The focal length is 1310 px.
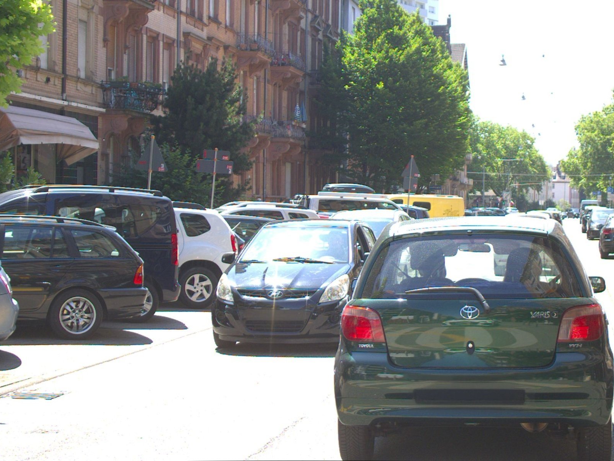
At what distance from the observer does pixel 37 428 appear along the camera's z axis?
31.5 ft

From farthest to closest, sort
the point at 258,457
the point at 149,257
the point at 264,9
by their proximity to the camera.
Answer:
the point at 264,9 > the point at 149,257 > the point at 258,457

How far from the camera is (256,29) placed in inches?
2365

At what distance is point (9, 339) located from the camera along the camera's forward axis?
13.4 metres

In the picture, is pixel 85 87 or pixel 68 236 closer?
pixel 68 236

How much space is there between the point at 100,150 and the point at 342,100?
3796 cm

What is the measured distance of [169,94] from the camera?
143 feet

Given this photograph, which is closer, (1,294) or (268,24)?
(1,294)

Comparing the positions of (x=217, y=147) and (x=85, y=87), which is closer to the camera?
(x=85, y=87)

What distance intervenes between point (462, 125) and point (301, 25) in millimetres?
11026

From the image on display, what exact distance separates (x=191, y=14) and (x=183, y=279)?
3328cm

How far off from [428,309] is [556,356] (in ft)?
2.45

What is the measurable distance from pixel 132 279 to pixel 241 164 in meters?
20.5

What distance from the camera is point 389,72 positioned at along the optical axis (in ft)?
232

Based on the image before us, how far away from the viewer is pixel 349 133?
72.7 m

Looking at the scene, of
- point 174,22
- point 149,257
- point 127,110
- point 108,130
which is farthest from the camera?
point 174,22

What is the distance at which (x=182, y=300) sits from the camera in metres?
18.4

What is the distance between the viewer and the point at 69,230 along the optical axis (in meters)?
15.9

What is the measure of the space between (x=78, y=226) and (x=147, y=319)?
4.64ft

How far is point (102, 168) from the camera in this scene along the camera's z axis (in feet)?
139

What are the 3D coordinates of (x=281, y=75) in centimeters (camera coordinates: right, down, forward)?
(-127, -760, 6514)

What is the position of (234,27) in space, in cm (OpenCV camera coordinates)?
(-312, -865, 5640)

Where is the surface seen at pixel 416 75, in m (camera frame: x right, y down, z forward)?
(5.89, -8.25, 70.48)
